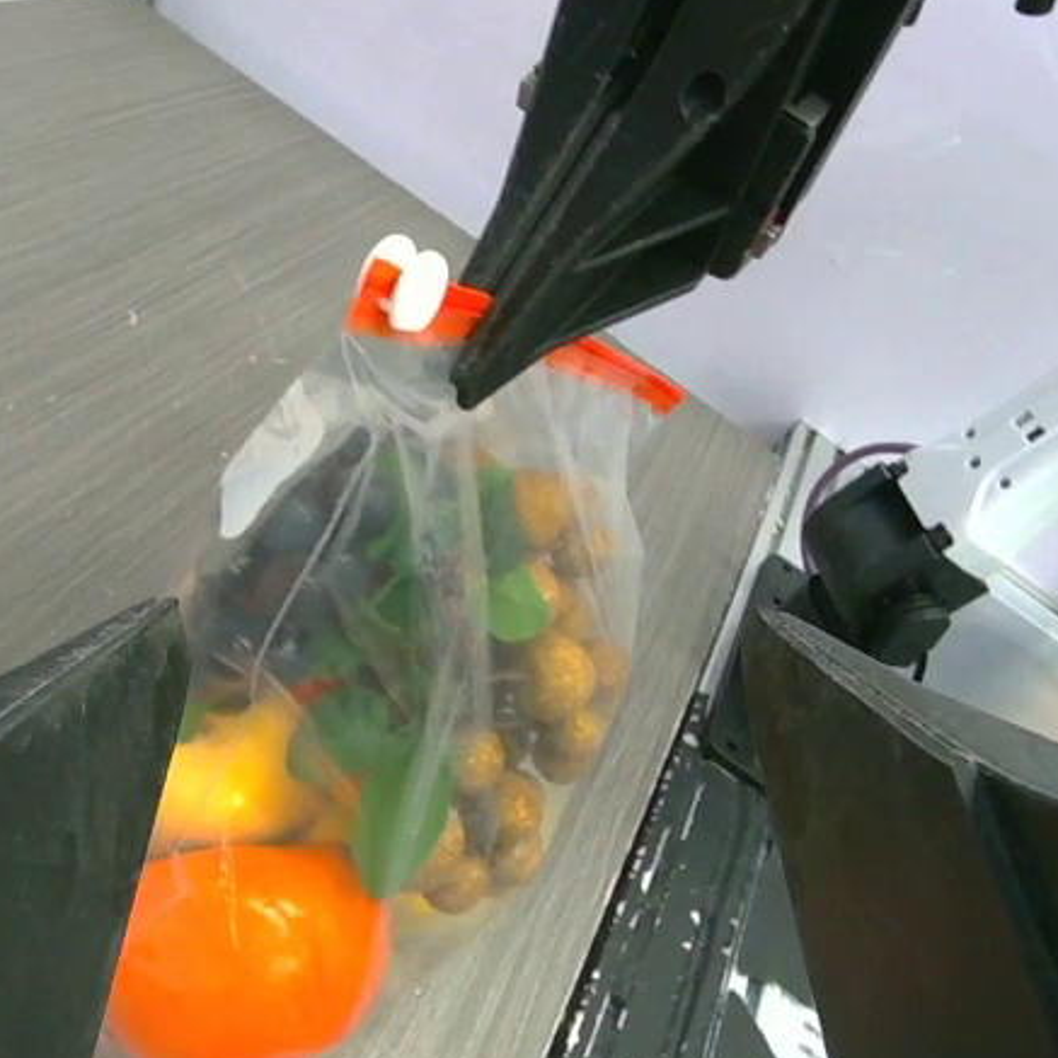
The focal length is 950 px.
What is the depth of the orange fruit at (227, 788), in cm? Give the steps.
Actual span ≈ 3.2 cm
Edges: (210, 726), (242, 841)
Span in the image = √((242 − 210)² + (841 − 726)²) = 119 px
Distance from the camera = focal length × actual span / span in the image = 950 × 3.2 / 119 = 25.5 cm
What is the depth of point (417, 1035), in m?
0.36
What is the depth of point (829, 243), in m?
0.75
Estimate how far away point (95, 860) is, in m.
0.11
